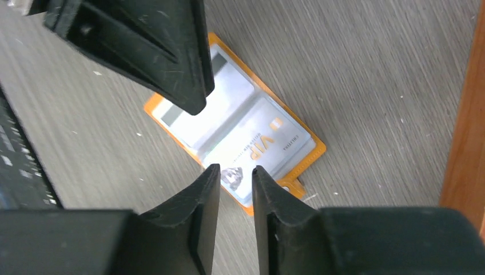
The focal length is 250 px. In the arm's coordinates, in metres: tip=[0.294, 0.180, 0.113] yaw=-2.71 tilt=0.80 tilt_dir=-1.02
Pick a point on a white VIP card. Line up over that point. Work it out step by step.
White VIP card: pixel (266, 137)
Spot straight below the gripper: (246, 152)
Error right in the picture ≈ 0.020 m
Error up in the picture ≈ 0.014 m
Picture right, in the arm's axes = (cos(yaw), sin(yaw)) = (cos(-2.71), sin(-2.71)) = (-0.908, -0.418)
Picture up, in the arm's axes = (-sin(yaw), cos(yaw)) = (0.418, -0.908)
Move = error right * picture right + error up * picture up = 0.020 * (-0.908, -0.418) + 0.014 * (0.418, -0.908) = (-0.012, -0.021) m
Target = tip + move = (0.294, 0.180) + (-0.012, -0.021) = (0.282, 0.159) m
Distance to move = sqrt((-0.012)^2 + (-0.021)^2) = 0.024 m
Lined up already (within 0.02 m)? 0.024 >= 0.02, so no
